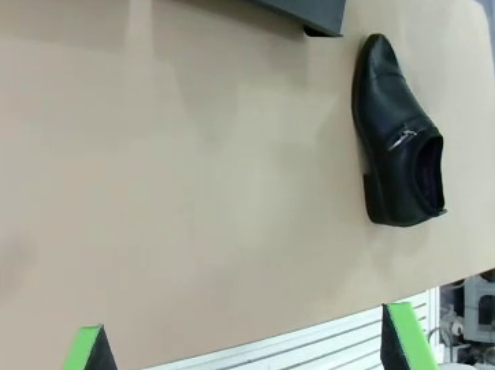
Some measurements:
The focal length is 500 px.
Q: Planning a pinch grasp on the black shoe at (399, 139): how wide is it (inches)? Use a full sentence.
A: In reality, the black shoe at (399, 139) is 4.0 inches wide.
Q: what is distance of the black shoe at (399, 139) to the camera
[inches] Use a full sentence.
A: The estimated depth of the black shoe at (399, 139) from the camera is 24.3 inches.
